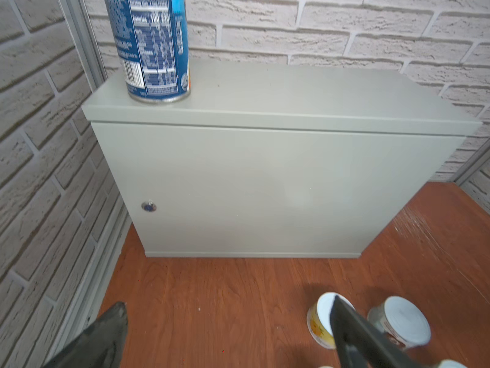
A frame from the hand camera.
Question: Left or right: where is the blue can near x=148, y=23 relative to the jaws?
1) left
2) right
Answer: 1

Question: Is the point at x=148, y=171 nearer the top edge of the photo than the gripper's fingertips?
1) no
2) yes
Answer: 2

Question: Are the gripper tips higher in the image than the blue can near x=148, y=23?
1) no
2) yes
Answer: 1

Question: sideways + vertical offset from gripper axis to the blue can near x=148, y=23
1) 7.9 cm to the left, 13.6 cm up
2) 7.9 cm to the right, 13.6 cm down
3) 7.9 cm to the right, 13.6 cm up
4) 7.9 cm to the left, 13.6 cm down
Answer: 1

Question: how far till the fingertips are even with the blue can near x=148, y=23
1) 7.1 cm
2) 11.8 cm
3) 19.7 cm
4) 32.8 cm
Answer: 3

